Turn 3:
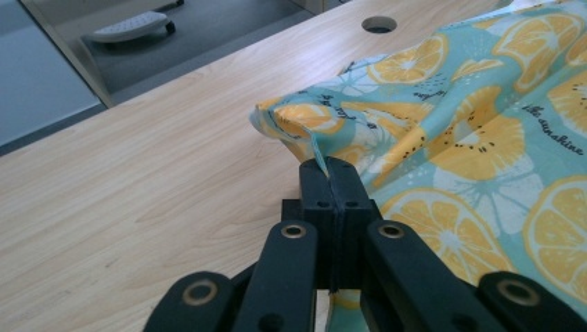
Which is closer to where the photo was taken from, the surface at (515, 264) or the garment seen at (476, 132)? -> the surface at (515, 264)
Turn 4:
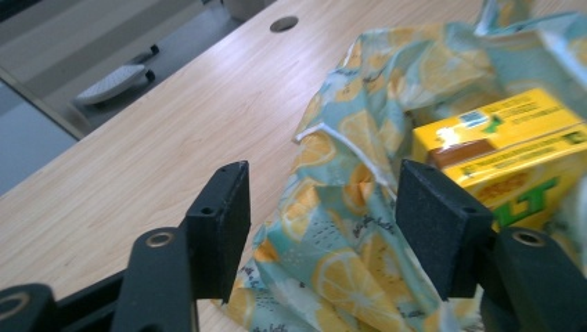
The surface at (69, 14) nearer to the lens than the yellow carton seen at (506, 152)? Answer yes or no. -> no
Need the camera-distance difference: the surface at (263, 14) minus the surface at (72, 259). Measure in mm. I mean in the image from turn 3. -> 1426 mm
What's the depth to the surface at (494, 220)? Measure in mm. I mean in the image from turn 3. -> 162 mm
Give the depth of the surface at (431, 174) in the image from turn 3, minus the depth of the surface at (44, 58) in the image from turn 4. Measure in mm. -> -926 mm
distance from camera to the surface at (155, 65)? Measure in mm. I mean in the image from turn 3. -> 1478 mm
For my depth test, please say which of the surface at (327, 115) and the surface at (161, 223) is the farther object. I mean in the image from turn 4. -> the surface at (161, 223)
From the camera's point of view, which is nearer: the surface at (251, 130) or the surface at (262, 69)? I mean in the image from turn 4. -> the surface at (251, 130)
